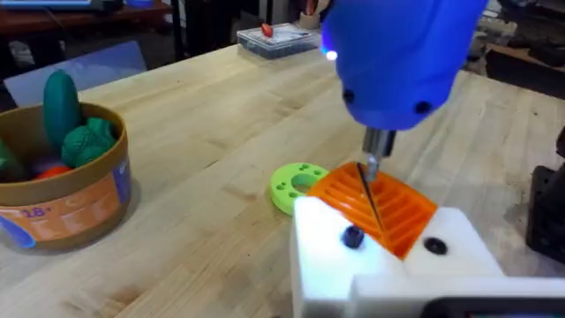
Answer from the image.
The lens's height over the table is eleven inches.
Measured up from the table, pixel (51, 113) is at four inches.
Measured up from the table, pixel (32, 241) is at one inch.
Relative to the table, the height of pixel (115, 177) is three inches.
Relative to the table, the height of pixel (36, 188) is four inches.
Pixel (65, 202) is three inches above the table.
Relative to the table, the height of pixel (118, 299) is zero inches.
